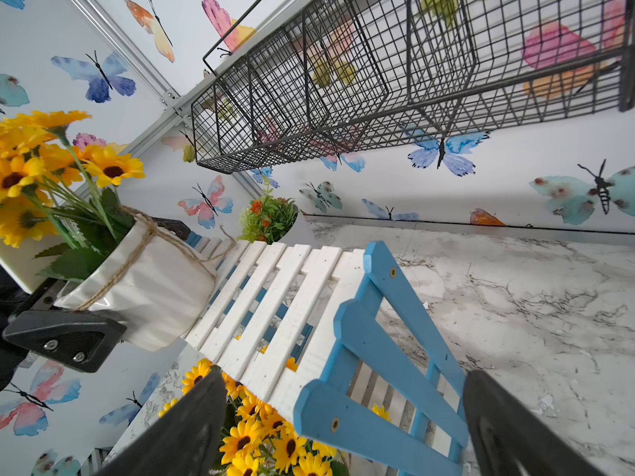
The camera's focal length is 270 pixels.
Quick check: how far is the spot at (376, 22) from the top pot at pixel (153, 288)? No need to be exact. around 361 mm
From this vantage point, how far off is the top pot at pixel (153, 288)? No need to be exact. around 236 mm
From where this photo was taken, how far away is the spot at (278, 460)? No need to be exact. around 252 mm
